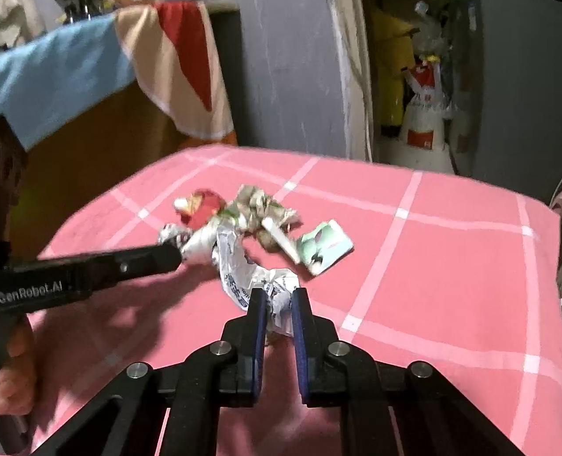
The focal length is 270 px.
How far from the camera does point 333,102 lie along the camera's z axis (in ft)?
1.729

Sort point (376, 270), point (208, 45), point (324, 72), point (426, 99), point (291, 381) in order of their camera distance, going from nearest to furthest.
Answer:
1. point (291, 381)
2. point (376, 270)
3. point (208, 45)
4. point (324, 72)
5. point (426, 99)

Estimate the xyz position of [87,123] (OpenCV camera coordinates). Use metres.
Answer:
(-0.251, -0.136, 0.267)

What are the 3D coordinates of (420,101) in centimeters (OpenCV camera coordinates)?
(71.0, -63.7, 113.1)

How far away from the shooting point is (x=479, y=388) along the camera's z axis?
0.269 feet

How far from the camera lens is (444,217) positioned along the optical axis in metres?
0.181

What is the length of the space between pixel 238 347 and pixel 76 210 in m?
0.335

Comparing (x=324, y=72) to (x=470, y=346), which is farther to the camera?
(x=324, y=72)

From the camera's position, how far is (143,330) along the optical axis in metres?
0.148

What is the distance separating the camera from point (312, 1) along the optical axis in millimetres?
387

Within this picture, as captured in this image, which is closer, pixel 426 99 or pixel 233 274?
pixel 233 274

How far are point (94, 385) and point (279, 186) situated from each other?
223 mm

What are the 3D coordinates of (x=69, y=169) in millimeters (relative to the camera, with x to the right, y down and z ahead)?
(-269, -75, 262)

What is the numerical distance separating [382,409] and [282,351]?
8.4 centimetres

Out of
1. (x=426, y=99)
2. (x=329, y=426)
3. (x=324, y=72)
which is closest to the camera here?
(x=329, y=426)

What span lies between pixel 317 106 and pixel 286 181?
374mm

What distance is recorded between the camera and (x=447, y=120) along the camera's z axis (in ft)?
3.748

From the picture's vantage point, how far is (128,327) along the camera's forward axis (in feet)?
0.491

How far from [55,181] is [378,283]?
362mm

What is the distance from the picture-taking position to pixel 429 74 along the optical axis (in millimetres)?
1033

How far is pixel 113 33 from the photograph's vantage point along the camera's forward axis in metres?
0.244

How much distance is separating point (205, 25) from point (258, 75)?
19.4 cm

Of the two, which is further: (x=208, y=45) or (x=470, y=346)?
(x=208, y=45)
